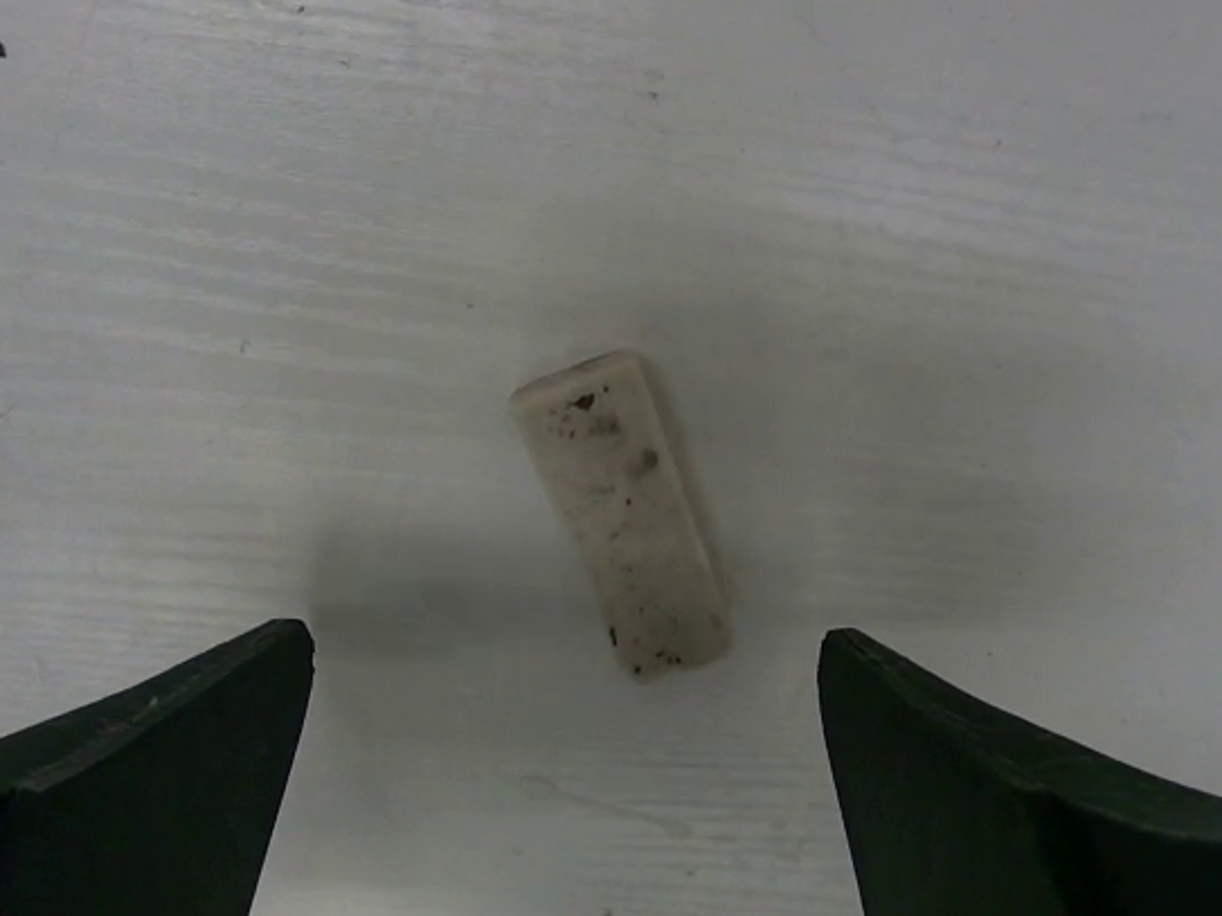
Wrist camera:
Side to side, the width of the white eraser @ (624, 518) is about 0.020 meters.
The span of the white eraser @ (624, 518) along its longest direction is 0.053 meters.
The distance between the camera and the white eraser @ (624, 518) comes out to 0.138 meters.
